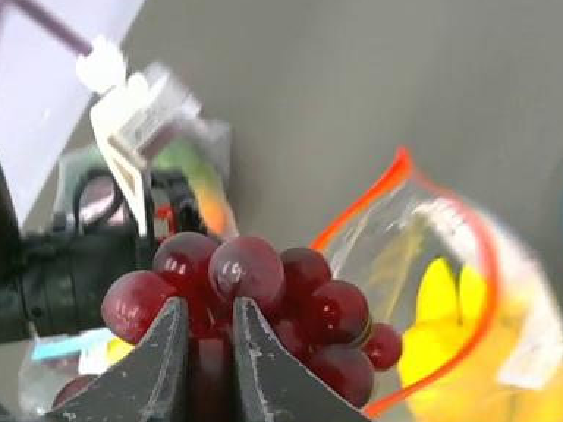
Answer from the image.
the point at <367, 188> range from camera: 561 millimetres.
the point at <304, 197> range from camera: 589 millimetres.
the point at <37, 371> range from camera: 578 millimetres.
the point at <154, 201> range from camera: 279 millimetres.
the point at <313, 328> range from camera: 157 millimetres.
the point at <277, 348> range from camera: 106 millimetres.
